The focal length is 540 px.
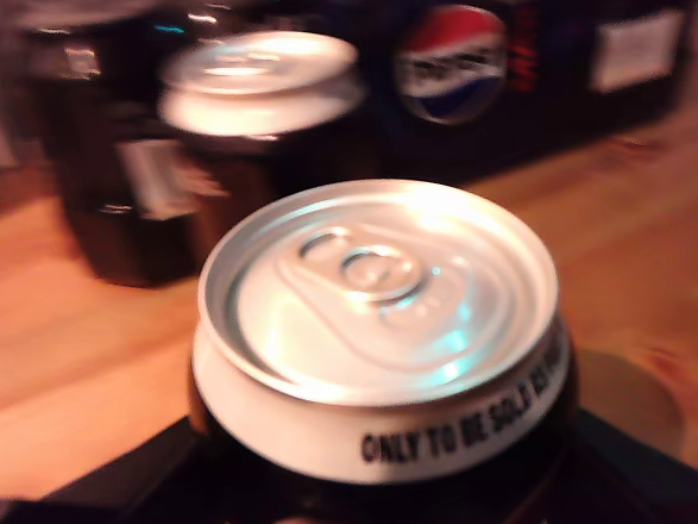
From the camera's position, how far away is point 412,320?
0.267 feet

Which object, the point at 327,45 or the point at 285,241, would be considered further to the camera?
the point at 327,45

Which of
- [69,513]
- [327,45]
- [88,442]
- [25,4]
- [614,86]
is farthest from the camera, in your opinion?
[614,86]

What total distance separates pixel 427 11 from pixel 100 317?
0.684ft

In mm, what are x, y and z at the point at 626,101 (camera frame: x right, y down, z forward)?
(175, -101, 341)

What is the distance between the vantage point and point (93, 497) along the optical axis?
0.081 metres

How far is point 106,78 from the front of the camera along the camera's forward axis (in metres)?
0.212

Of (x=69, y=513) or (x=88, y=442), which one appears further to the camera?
(x=88, y=442)

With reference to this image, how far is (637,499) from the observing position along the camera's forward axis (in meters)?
0.077

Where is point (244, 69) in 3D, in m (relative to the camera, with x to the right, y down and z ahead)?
(-0.031, -0.058, 0.165)

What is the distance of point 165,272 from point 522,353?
21.8cm

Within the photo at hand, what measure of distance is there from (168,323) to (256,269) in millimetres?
167

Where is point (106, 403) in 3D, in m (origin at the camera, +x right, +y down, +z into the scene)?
(-0.094, 0.055, 0.211)

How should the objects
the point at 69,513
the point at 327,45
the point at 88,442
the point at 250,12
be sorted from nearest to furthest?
1. the point at 69,513
2. the point at 327,45
3. the point at 88,442
4. the point at 250,12

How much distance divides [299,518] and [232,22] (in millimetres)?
202

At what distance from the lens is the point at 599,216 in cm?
28.6

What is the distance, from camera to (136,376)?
0.725 ft

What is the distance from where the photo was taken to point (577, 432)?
0.096 meters

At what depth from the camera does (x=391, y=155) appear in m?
0.282

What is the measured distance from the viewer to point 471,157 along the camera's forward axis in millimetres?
307

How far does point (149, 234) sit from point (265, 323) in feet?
0.595

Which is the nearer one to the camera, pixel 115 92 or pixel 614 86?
pixel 115 92

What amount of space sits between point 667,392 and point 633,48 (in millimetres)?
222
